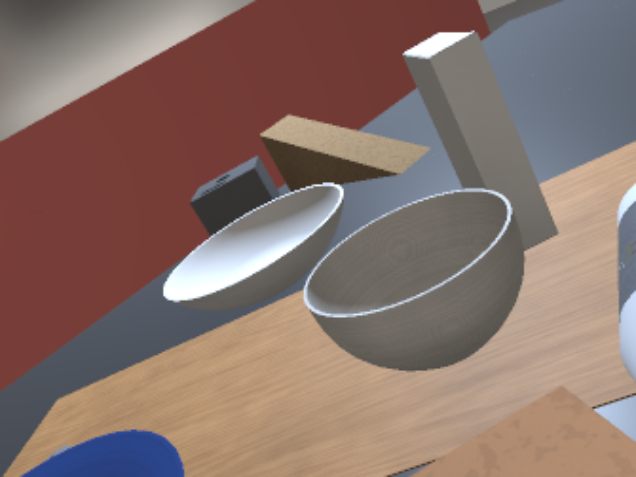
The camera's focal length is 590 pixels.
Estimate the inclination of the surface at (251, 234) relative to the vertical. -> About 42°.
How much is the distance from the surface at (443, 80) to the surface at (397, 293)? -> About 0.114m.
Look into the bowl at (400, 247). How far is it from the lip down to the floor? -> About 0.048m.
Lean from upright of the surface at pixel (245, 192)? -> About 0°.
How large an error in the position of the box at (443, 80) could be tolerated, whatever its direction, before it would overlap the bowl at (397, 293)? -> About 0.017m.
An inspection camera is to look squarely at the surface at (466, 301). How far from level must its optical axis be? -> About 6°.
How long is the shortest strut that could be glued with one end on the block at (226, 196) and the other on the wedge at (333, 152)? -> About 0.014m.
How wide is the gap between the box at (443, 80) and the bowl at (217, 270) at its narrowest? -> About 0.091m.
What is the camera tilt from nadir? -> About 72°.
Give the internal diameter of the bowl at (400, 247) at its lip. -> About 0.101m.
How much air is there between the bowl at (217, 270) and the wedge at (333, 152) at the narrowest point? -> About 0.088m.
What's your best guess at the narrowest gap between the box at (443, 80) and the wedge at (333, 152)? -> About 0.180m.
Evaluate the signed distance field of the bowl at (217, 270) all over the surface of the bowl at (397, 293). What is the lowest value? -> About 0.081m.
